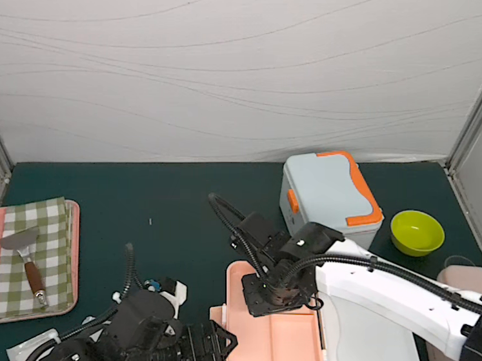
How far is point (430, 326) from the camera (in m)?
0.492
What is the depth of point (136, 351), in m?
0.580
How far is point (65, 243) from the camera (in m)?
1.065
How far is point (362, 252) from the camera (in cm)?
57.4
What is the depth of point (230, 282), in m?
0.864
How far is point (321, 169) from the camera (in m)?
1.027
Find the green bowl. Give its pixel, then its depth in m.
(414, 232), 1.086 m
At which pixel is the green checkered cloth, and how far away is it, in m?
(52, 253), 1.050 m
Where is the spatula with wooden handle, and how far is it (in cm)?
(28, 236), 108.2 cm
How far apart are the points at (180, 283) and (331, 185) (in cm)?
42.2
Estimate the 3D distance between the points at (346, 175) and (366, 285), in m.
0.510
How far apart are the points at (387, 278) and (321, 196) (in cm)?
45.3
